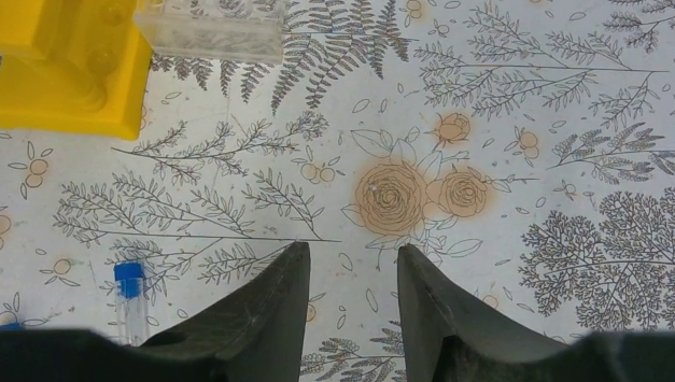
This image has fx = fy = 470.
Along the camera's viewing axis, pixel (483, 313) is 8.8cm out.
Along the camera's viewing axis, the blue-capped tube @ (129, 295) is 23.9cm out.
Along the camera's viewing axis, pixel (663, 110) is 27.5cm out.
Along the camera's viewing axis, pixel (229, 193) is 26.1cm out.
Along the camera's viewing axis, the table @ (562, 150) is 26.9cm out.
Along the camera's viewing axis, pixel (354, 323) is 24.5cm out.
